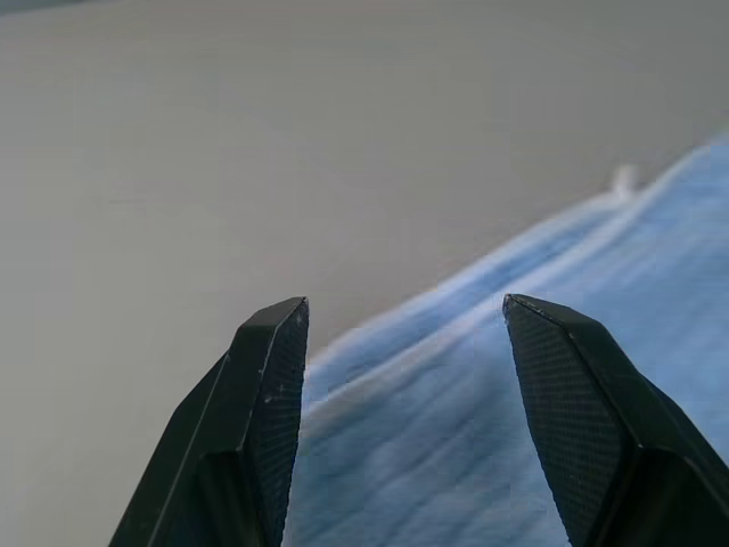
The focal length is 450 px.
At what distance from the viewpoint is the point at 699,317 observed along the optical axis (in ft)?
0.585

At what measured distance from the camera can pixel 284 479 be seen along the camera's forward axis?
0.249 feet

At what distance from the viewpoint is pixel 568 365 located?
0.072 metres

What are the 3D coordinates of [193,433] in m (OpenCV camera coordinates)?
(-0.024, 0.022, 0.062)

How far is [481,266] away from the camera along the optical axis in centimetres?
20.9

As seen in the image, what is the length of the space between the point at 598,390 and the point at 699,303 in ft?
0.518

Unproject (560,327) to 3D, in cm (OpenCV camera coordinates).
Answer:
(3.4, 0.9, 7.7)

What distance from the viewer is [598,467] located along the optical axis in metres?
0.065

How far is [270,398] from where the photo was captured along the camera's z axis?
0.071 m

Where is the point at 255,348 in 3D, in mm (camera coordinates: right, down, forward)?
(-18, 12, 74)

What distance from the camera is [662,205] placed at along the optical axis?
0.743ft

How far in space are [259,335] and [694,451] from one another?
6.5cm

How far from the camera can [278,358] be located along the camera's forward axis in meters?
0.077

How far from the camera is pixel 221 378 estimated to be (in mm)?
69

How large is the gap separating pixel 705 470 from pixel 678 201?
0.219 m

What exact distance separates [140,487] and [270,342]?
2.7 centimetres
